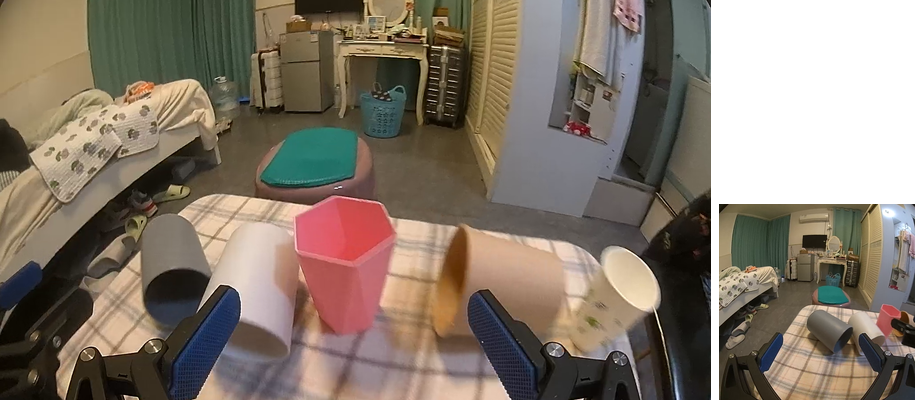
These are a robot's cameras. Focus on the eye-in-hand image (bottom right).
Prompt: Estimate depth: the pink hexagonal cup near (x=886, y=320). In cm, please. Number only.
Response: 17.9

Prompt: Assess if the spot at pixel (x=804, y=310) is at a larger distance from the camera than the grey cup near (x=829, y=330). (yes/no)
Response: yes

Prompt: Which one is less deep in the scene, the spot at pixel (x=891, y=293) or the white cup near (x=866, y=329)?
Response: white cup near (x=866, y=329)

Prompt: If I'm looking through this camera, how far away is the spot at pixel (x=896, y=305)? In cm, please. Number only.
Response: 113.5

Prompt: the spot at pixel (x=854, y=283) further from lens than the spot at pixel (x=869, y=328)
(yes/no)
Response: yes

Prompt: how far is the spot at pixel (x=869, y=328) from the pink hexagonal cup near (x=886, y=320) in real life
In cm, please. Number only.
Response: 5.9

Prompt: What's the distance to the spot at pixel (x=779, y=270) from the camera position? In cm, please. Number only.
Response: 257.2

